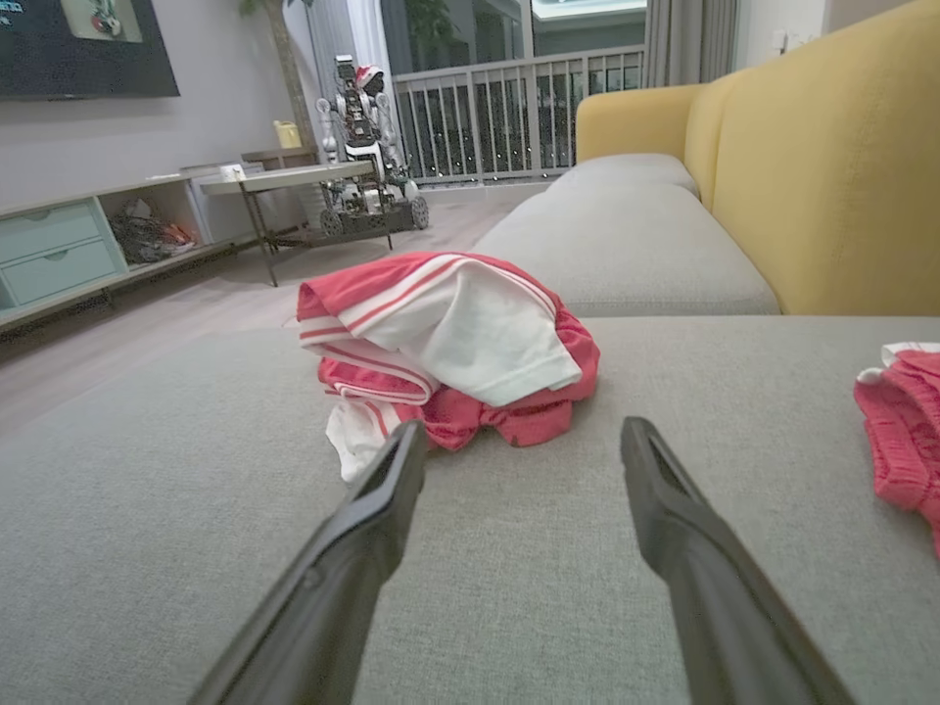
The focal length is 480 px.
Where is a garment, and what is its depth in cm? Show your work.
Location: (456, 349)
Endpoints: (431, 253), (467, 441)
Apparent span = √((467 − 431)² + (441 − 253)²) = 191 px
Physical span ≈ 11.8 cm
Depth = focal length × physical span / apparent span = 480 × 11.8 / 191 = 29.7 cm
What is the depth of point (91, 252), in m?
1.894
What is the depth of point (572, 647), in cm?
20.9
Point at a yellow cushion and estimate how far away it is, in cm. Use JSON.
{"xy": [926, 138], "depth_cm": 49.9}
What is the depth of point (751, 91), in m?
1.070
